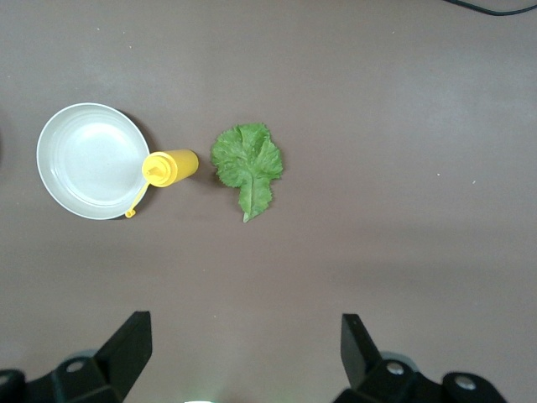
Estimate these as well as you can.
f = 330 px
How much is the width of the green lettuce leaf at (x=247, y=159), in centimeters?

11.0 centimeters

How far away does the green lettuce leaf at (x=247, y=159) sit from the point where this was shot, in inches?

21.7 inches

